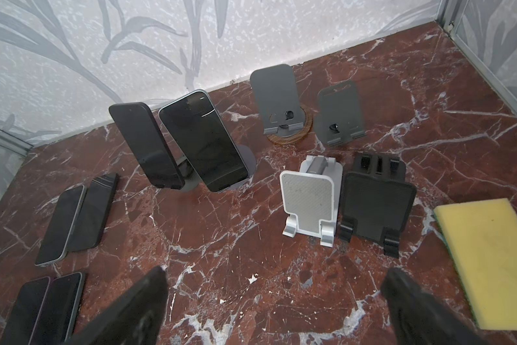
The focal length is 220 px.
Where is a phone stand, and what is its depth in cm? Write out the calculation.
Position in the image: (337, 122)
Edges: (330, 86), (342, 143)
Size in the image = √((342 - 330)² + (143 - 86)²) = 58 px
Actual size ≈ 8.8 cm
Depth = focal length × actual size / size in the image = 220 × 8.8 / 58 = 33.4 cm
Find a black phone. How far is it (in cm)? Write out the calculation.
Position in the image: (132, 115)
Edges: (125, 103), (170, 187)
Size in the image = √((170 - 125)² + (187 - 103)²) = 95 px
Actual size ≈ 14.5 cm
Depth = focal length × actual size / size in the image = 220 × 14.5 / 95 = 33.6 cm
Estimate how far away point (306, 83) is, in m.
0.461
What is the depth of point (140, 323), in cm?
7.6
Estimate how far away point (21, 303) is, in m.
0.388
